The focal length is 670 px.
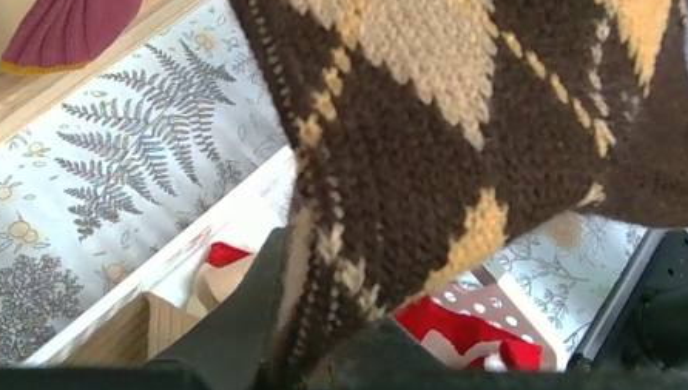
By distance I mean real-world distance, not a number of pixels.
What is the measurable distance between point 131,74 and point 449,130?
1.344 ft

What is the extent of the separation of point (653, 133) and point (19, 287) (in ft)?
1.195

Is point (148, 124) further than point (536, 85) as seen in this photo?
Yes

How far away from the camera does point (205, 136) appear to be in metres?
0.447

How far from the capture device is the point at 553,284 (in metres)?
0.532

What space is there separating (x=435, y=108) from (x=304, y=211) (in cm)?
1.7

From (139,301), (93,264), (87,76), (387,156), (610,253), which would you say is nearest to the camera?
(387,156)

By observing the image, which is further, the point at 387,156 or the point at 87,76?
the point at 87,76

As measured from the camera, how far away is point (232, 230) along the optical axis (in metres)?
0.426

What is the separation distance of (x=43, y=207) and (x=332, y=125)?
37.1cm

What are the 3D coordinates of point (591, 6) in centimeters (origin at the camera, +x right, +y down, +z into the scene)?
(2.9, -2.2, 7.8)

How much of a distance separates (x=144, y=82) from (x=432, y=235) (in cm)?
41.0

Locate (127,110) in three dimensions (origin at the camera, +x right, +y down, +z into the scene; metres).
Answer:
(-0.143, -0.056, 0.429)

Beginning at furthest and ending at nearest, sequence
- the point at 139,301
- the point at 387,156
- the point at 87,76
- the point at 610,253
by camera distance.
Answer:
the point at 610,253 → the point at 87,76 → the point at 139,301 → the point at 387,156

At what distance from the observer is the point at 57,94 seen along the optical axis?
400 mm

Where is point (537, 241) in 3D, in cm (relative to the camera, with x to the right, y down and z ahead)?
(15.4, 3.6, 54.1)

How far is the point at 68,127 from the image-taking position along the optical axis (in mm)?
409

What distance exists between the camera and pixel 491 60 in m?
0.070

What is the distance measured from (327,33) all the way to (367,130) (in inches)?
0.42

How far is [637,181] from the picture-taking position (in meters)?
0.086

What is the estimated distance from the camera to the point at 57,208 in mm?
391

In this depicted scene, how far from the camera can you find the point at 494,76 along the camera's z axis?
0.229 ft

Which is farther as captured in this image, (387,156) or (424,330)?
(424,330)
